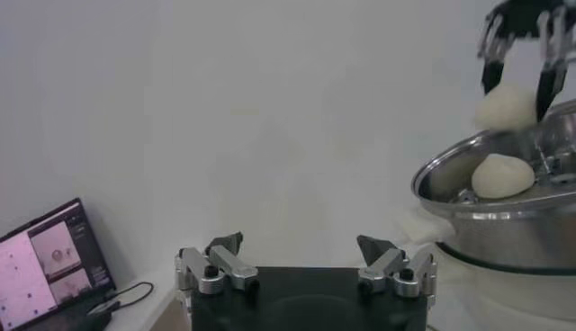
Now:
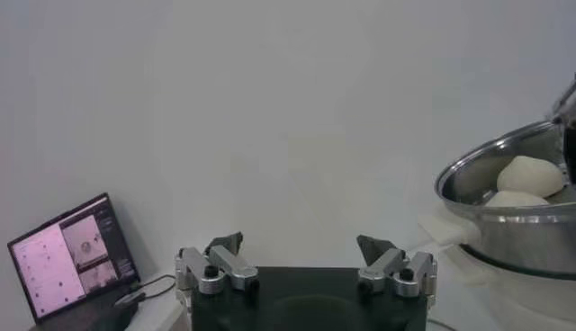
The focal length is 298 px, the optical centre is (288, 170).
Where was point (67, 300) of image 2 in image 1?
[36, 313]
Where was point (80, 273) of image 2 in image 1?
[51, 283]
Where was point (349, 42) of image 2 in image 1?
[327, 43]
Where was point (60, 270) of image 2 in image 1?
[29, 280]
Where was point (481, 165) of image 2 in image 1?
[455, 164]
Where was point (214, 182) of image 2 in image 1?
[192, 184]
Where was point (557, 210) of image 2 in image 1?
[527, 206]
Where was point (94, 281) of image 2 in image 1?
[65, 291]
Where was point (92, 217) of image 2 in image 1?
[63, 223]
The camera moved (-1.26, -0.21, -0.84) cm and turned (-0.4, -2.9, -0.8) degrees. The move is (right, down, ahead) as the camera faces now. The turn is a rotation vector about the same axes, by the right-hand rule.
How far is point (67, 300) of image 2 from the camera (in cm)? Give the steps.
Match in image 1: (36, 313)
Lens distortion: small
With the camera's turn undone = (36, 313) rotated by (0.4, 2.9, 0.8) degrees = (60, 302)
Shift in x = 60 - 67 = -7 px, too small to triangulate
Depth ≈ 82.2 cm
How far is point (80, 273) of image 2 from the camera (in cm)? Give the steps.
Match in image 1: (51, 283)
Lens distortion: small
With the camera's turn undone = (51, 283) rotated by (0.4, 2.9, 0.8) degrees = (74, 273)
Shift in x = 74 - 80 = -6 px, too small to triangulate
Depth ≈ 80.8 cm
